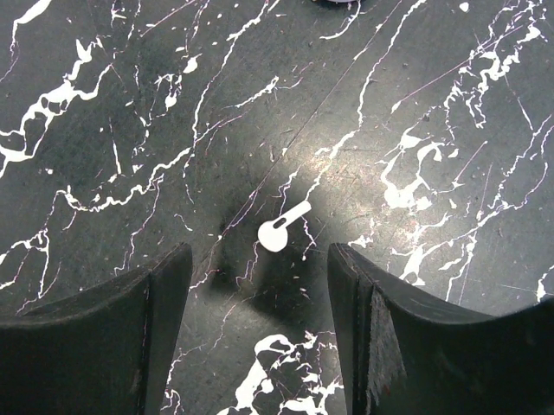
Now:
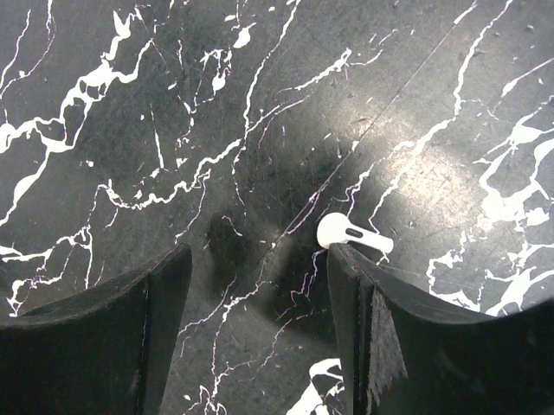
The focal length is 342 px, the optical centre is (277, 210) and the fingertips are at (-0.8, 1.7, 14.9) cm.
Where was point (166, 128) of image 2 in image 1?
[124, 139]
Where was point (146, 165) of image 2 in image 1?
[104, 171]
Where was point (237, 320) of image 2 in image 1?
[189, 307]
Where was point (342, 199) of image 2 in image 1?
[276, 195]
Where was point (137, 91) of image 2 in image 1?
[97, 107]
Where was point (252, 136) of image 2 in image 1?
[200, 145]
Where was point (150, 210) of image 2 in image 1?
[107, 212]
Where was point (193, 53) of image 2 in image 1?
[148, 76]
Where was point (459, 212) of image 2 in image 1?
[367, 202]
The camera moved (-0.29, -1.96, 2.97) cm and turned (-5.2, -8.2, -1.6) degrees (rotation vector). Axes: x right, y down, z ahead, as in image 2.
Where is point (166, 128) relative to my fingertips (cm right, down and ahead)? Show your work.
Same point in image 1: (124, 139)
Lens distortion: small
Corrected for the turn = (124, 139) rotated by (5.2, 8.2, 1.6) degrees = (179, 107)
Disparity in y = 107 - 128 = -21 px
Pixels from centre = 107 - 210 = -103 px
Depth = (focal length · move down - pixels from centre · move ahead) / disparity = (342 · (-1.96) - (-103) · 2.97) / (-21) = (-670.32 - (-305.91)) / (-21) = -364.41 / (-21) = 17.4 cm
Right of the camera = (x - centre x) · depth / focal length = (166 - 277) · 17.4 / 342 = -5.6 cm
Down from the camera = (y - centre y) · depth / focal length = (128 - 210) · 17.4 / 342 = -4.2 cm
From the fingertips = (right, down, depth) - fingertips = (-5.6, -4.2, 17.4) - (-0.8, 1.7, 14.9) = (-4.8, -5.9, 2.5) cm
Between the fingers? no
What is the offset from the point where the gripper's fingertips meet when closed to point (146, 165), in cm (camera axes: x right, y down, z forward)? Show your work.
Same point in image 1: (104, 171)
Lens distortion: small
Corrected for the turn = (104, 171) rotated by (5.2, 8.2, 1.6) degrees = (161, 138)
Disparity in y = 138 - 165 = -27 px
Pixels from centre = 138 - 210 = -72 px
Depth = (focal length · move down - pixels from centre · move ahead) / disparity = (342 · (-1.96) - (-72) · 2.97) / (-27) = (-670.32 - (-213.84)) / (-27) = -456.48 / (-27) = 16.9 cm
Right of the camera = (x - centre x) · depth / focal length = (146 - 277) · 16.9 / 342 = -6.5 cm
Down from the camera = (y - centre y) · depth / focal length = (165 - 210) · 16.9 / 342 = -2.2 cm
From the fingertips = (right, down, depth) - fingertips = (-6.5, -2.2, 16.9) - (-0.8, 1.7, 14.9) = (-5.7, -3.9, 2.0) cm
Between the fingers? no
